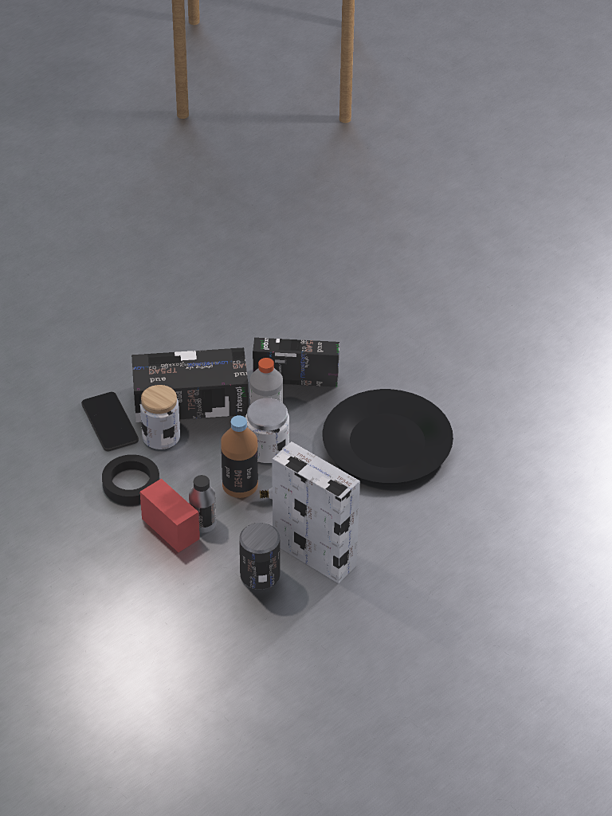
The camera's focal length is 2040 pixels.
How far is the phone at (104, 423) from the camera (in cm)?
419.3
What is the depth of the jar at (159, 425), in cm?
414.5
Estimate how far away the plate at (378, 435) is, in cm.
403.3
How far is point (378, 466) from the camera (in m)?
3.974
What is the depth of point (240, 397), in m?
4.038
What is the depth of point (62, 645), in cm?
366.3
